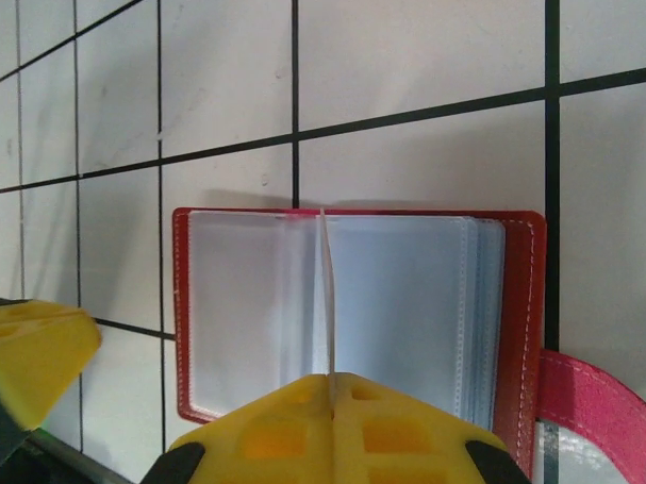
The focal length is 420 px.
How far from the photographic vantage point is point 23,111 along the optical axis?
1.145 ft

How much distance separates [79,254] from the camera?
0.300 m

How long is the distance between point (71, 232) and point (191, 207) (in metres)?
0.140

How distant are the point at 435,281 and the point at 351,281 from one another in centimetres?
3.3

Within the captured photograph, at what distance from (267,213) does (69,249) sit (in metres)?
0.200

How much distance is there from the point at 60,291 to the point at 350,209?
26.3cm

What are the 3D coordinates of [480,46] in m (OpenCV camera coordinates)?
(0.052, -0.065, 0.139)

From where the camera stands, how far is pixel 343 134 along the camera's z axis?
170 mm

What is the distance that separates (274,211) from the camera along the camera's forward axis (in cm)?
19.0

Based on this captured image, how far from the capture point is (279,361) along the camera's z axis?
18.4cm

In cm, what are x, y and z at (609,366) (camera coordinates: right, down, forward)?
(8.2, 3.6, 11.9)

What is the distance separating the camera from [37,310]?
0.169 meters

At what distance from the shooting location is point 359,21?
0.540 ft

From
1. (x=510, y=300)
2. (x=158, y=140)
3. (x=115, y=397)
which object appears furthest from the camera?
(x=115, y=397)

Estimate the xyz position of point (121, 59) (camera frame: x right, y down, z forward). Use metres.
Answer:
(-0.126, -0.115, 0.263)

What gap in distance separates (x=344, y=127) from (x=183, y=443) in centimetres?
13.4

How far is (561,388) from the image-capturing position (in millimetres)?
125

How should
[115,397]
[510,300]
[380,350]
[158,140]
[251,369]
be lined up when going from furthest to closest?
[115,397]
[158,140]
[251,369]
[380,350]
[510,300]

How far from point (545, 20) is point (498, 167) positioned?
0.149 ft

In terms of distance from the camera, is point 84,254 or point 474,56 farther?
point 84,254

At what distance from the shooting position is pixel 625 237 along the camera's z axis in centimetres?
11.7

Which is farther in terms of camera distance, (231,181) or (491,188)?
(231,181)

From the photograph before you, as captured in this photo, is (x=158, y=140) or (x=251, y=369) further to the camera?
(x=158, y=140)
